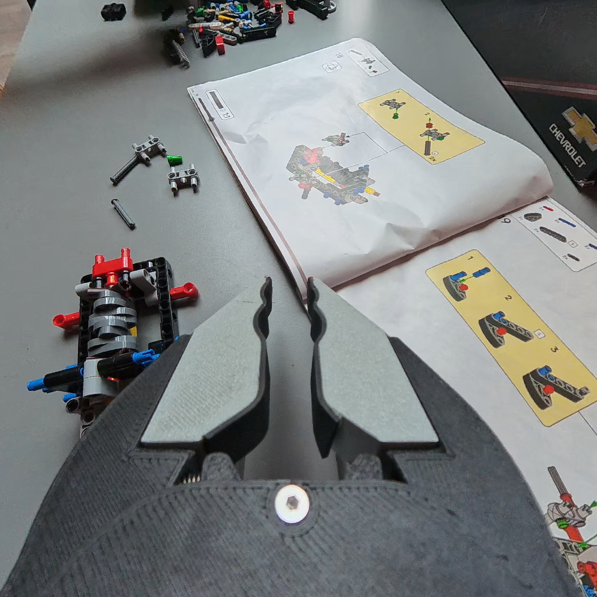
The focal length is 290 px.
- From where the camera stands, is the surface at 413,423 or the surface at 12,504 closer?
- the surface at 413,423
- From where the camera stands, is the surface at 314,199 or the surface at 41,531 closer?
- the surface at 41,531
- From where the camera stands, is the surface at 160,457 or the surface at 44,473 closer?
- the surface at 160,457
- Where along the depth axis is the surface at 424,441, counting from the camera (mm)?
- approx. 64 mm
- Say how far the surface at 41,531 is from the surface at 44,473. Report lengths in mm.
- approx. 137 mm
